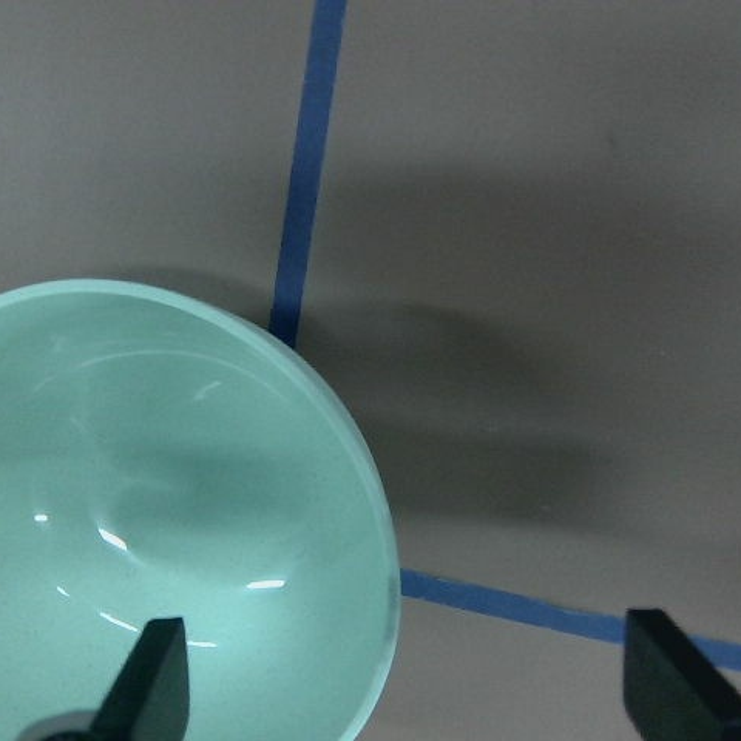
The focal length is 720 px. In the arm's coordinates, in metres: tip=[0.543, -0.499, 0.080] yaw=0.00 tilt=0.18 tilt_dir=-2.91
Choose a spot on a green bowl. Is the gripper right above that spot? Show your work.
Green bowl: pixel (99, 456)
Spot straight below the gripper: (405, 606)
Offset right in the image ~ -0.106 m
Offset up in the image ~ 0.020 m
Image right, in the arm's axes = (cos(yaw), sin(yaw)) = (cos(0.00), sin(0.00)) = (1.000, 0.000)
Image up, in the arm's axes = (-sin(yaw), cos(yaw)) = (0.000, 1.000)
Move = offset right * image right + offset up * image up = -0.106 * (1.000, 0.000) + 0.020 * (0.000, 1.000) = (-0.106, 0.020) m
New position = tip + move = (0.543, -0.499) + (-0.106, 0.020) = (0.437, -0.479) m
Length of the move = sqrt((-0.106)**2 + 0.020**2) = 0.108 m
Lined up (within 0.02 m)? 0.108 >= 0.02, so no
